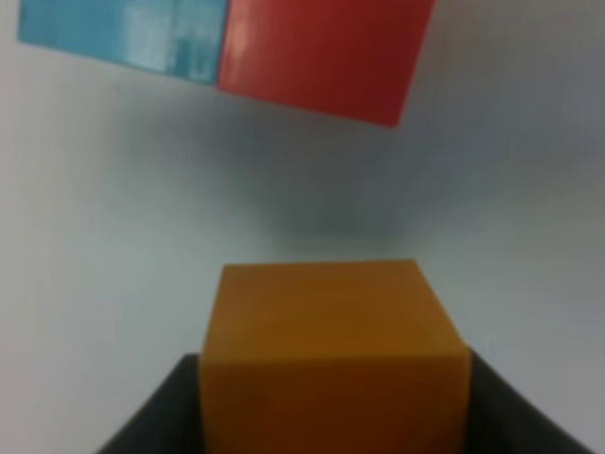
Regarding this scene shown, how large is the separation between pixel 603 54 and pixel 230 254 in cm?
11.8

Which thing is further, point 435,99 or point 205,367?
point 435,99

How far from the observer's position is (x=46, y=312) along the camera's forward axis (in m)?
0.199

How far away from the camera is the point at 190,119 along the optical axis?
7.02 inches

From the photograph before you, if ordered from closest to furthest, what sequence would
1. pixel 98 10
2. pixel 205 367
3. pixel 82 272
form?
pixel 205 367, pixel 98 10, pixel 82 272

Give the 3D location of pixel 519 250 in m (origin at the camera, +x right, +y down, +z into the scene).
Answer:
(0.065, 0.007, 0.195)

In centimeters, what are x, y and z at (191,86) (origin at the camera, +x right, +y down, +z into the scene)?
(-3.0, -3.8, 17.5)

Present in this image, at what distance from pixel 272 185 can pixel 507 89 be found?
7.0cm

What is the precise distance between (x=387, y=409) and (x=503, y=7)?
117mm

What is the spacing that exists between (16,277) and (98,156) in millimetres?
47

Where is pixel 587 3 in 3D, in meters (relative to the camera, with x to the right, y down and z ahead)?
(0.074, -0.058, 0.169)

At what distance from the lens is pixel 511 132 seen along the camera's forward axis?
7.14 inches

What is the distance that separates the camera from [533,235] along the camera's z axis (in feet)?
0.633

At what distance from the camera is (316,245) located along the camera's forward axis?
19.3 cm

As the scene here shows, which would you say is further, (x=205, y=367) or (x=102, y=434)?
(x=102, y=434)

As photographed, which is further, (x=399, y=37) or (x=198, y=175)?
(x=198, y=175)

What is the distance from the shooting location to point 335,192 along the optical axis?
0.614 ft

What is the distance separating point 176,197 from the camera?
0.612ft

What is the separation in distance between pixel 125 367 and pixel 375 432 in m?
0.128

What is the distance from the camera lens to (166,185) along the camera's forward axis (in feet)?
0.607

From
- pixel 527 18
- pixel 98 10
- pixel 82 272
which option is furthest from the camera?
pixel 82 272

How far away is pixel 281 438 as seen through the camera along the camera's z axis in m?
0.099

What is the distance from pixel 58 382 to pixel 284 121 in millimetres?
113
